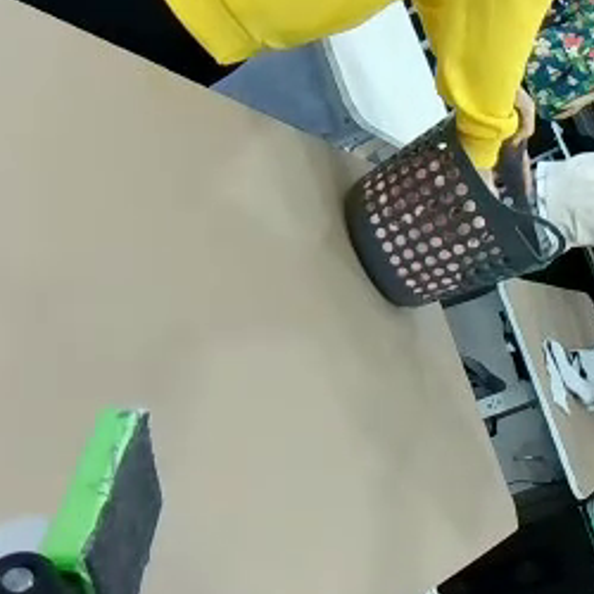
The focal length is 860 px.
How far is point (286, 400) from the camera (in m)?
0.80
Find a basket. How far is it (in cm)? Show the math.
Location: (435, 224)
Endpoints: (413, 144), (482, 293)
Apparent span = sqrt((482 - 413)**2 + (293 - 144)**2) = 164 px
True span ~ 21.7 cm
Distance = focal length * true span / apparent span = 860 * 21.7 / 164 = 113.8 cm
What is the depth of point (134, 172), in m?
0.74
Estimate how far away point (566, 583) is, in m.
2.03
